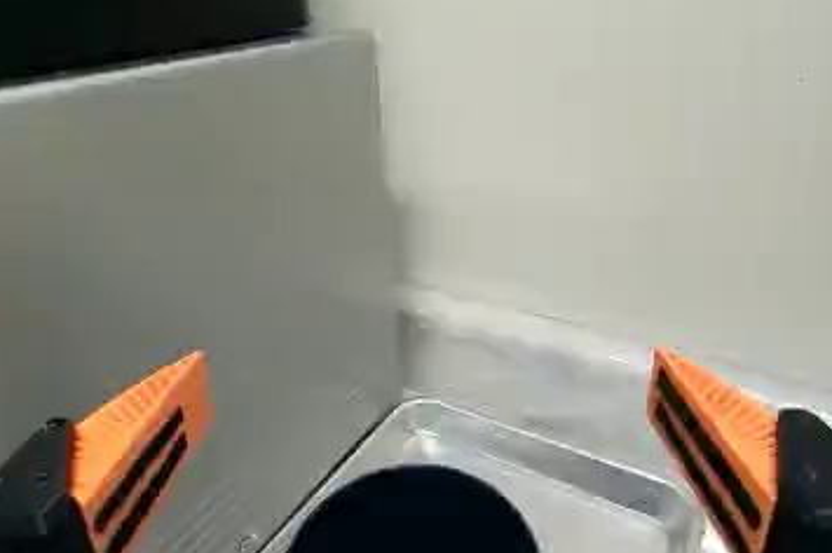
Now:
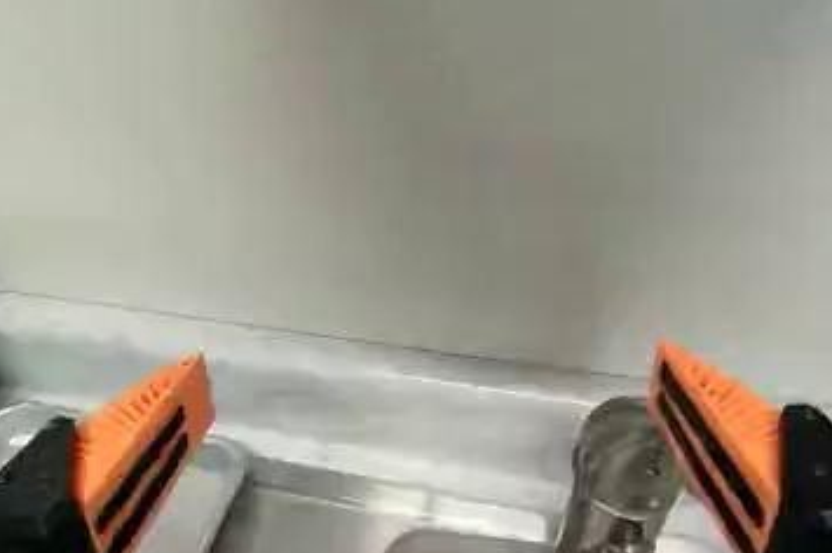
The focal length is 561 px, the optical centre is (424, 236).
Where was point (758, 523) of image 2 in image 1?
on the gripper
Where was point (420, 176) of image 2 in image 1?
out of view
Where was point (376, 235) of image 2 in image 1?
out of view
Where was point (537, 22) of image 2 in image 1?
out of view
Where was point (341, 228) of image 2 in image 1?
out of view
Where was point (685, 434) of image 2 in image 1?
on the gripper
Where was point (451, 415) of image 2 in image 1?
out of view
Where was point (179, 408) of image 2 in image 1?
on the gripper
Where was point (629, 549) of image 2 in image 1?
out of view
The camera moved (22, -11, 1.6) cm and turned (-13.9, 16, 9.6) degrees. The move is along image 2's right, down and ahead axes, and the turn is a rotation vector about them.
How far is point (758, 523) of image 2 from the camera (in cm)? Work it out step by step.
Same point in image 1: it moves with the camera, so can't triangulate
Depth by eye ≈ 12.2 cm
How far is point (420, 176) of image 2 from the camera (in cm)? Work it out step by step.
Same point in image 1: out of view, so can't triangulate
Depth by eye ≈ 31.2 cm
